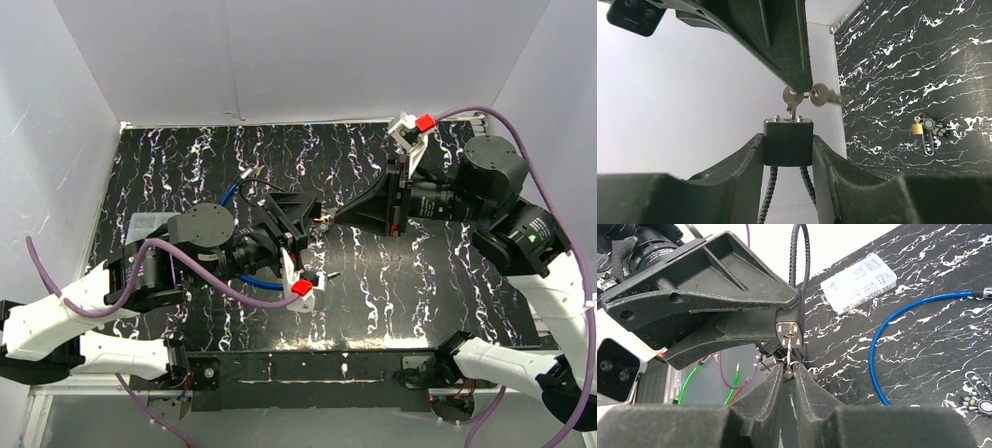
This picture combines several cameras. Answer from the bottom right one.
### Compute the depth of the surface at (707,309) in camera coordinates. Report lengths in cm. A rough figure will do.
15 centimetres

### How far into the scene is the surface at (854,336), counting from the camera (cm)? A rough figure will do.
63 centimetres

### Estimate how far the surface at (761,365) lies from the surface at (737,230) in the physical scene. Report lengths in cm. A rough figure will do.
44 centimetres

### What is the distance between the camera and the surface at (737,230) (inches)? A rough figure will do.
27 inches

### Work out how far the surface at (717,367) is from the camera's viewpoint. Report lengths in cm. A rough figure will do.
81 centimetres

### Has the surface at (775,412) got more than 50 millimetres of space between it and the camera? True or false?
true

